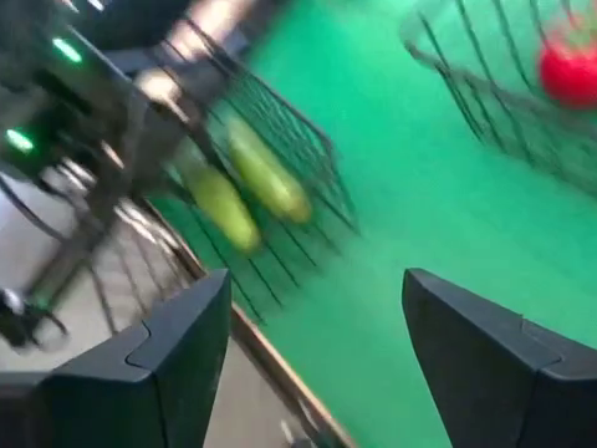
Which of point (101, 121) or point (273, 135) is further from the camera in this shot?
point (273, 135)

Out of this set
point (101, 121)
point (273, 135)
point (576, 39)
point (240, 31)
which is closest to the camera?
point (576, 39)

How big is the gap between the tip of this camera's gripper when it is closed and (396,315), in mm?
248

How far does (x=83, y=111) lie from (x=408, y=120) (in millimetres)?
297

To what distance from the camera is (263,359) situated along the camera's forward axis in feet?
1.279

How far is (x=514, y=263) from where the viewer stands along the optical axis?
1.017ft

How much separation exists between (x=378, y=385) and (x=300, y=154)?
254 millimetres

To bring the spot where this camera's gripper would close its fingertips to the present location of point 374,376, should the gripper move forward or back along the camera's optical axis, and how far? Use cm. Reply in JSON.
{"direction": "forward", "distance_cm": 22.1}

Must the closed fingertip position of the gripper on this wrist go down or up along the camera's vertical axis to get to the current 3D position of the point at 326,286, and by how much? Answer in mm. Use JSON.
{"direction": "down", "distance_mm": 41}

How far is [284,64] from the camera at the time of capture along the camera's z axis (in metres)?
0.529

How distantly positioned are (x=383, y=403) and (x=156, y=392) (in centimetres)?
30.5

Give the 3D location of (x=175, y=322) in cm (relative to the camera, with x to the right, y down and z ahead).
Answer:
(-2.2, 1.8, 7.2)

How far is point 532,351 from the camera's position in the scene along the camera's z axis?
65 mm

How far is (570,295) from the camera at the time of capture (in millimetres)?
284

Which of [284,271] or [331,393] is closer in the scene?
[331,393]

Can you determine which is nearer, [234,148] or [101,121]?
[101,121]

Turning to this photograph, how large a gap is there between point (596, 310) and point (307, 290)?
0.742 ft

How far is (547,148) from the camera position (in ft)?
1.065

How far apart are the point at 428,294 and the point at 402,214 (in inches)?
11.22

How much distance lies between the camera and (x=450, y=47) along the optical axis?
406 mm

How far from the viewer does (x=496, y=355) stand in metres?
0.070

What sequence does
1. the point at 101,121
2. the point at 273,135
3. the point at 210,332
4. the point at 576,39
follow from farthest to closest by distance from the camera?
the point at 273,135 > the point at 101,121 > the point at 576,39 > the point at 210,332

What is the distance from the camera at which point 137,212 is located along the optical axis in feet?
1.663

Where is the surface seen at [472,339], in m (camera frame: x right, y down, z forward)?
(0.033, 0.022, 0.077)

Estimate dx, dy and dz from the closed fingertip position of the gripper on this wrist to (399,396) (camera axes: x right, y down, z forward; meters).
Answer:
(0.070, 0.116, 0.206)

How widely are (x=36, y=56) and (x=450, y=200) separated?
35.1cm

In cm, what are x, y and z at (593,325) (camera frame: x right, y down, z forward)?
(19.8, 6.8, 27.1)
